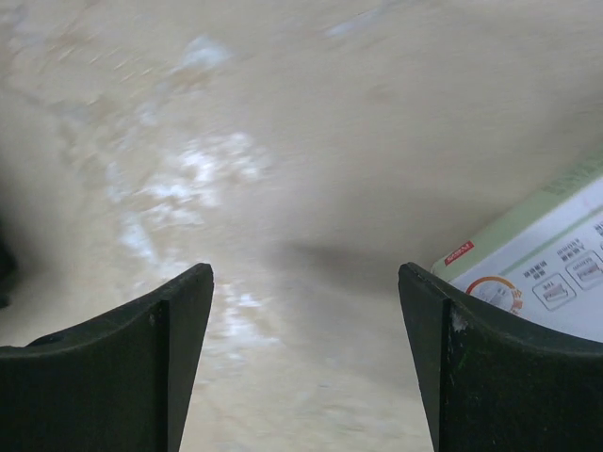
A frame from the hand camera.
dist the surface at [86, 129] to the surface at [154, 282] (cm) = 8.9
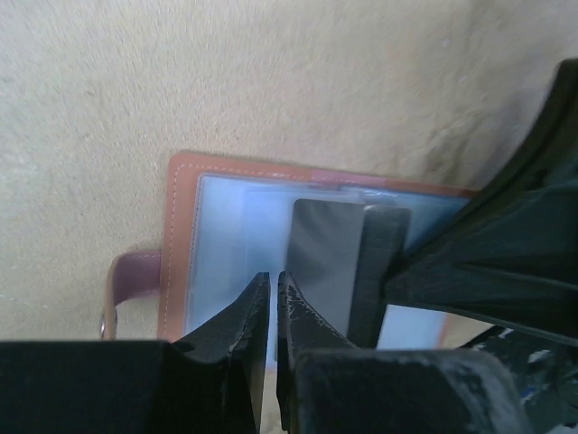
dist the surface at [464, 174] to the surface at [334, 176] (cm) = 7.7
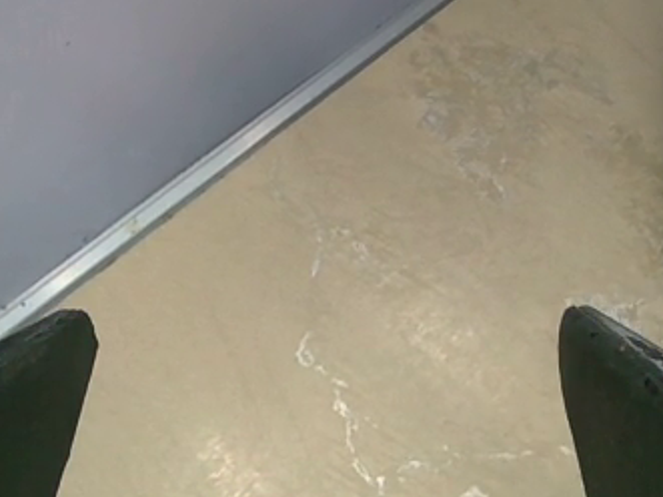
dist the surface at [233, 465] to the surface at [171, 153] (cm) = 19.6
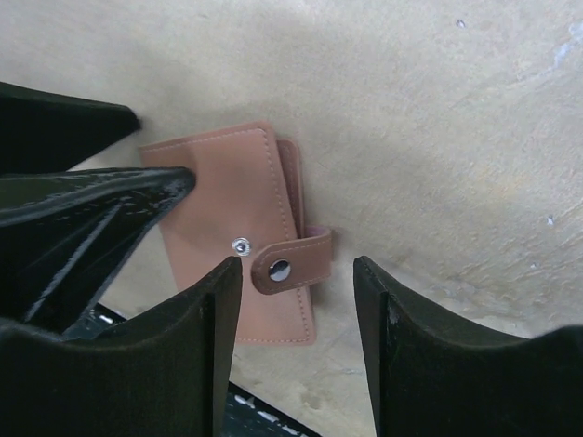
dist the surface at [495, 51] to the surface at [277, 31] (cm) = 8.0
